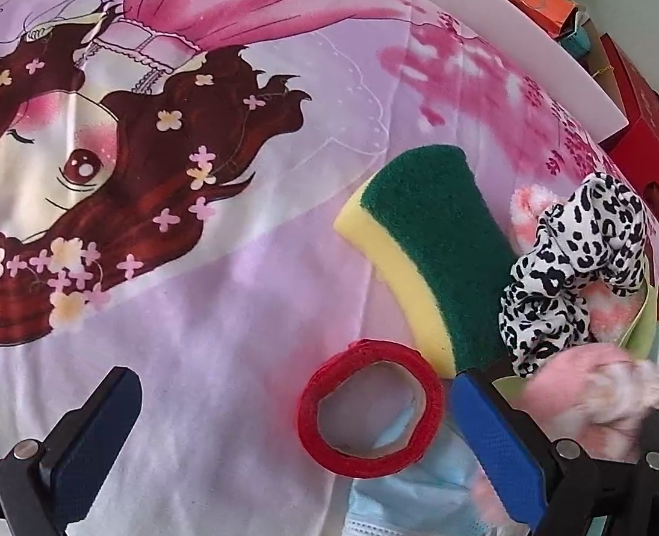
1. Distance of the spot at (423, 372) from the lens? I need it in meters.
0.137
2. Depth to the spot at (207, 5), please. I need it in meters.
0.177
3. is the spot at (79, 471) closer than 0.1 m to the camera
Yep
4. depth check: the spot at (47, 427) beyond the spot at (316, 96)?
Nope
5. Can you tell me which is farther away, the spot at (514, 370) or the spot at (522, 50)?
spot at (522, 50)
